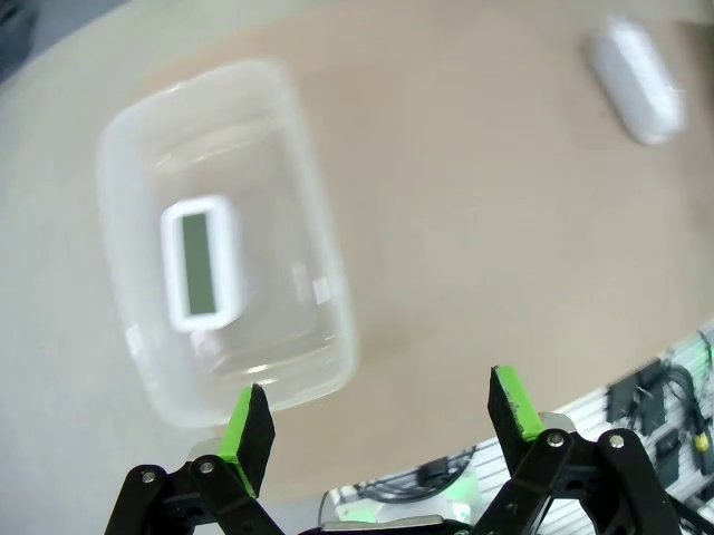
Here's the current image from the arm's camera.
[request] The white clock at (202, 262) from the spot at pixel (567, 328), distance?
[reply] 17 inches
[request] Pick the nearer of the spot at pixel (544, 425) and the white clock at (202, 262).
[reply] The spot at pixel (544, 425)
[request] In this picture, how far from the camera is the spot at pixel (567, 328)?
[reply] 18 inches
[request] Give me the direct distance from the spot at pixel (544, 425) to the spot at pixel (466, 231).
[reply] 15 inches
